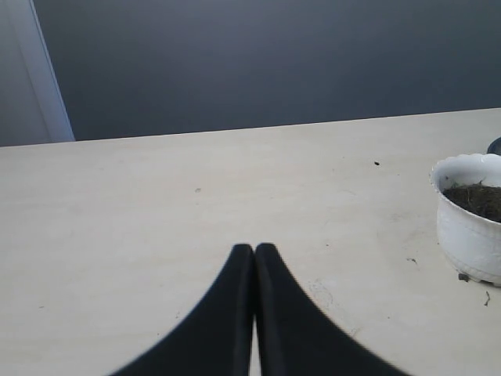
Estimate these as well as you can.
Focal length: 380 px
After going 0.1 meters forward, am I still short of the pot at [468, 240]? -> yep
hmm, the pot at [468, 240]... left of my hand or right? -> right
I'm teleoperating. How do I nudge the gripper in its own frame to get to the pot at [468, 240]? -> 0.197 meters to the right, 0.111 meters down, 0.207 meters forward
